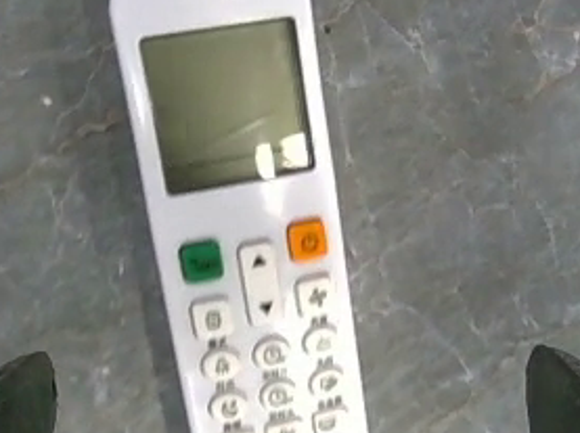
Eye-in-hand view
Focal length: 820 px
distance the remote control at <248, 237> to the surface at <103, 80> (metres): 0.05
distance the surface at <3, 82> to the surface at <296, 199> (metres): 0.07
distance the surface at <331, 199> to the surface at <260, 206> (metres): 0.02
